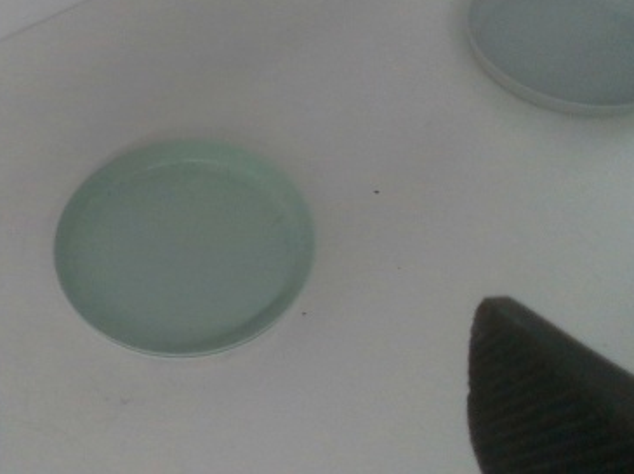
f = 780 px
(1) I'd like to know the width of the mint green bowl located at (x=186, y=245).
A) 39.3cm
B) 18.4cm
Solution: B)
